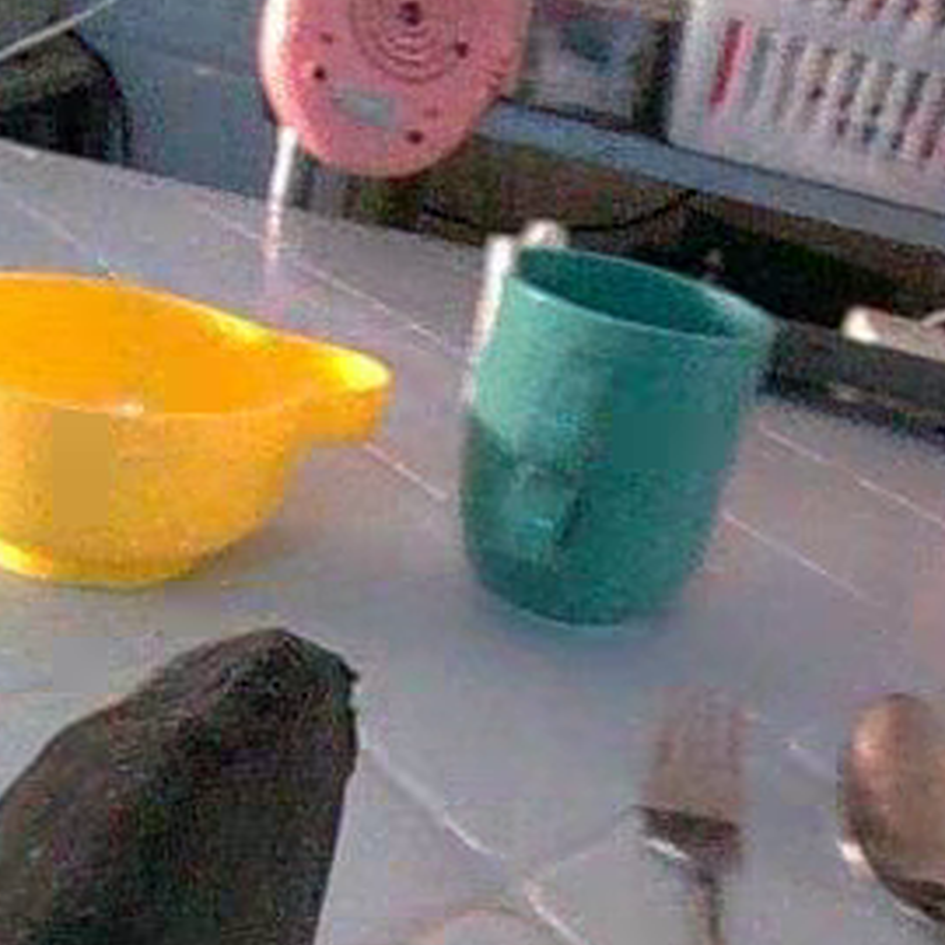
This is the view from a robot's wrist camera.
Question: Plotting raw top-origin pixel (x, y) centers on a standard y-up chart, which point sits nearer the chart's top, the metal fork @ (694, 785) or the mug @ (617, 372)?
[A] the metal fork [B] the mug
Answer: [A]

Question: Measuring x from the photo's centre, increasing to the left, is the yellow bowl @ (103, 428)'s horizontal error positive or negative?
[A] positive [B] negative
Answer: [A]

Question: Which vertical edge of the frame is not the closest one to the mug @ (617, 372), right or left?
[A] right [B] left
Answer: [B]

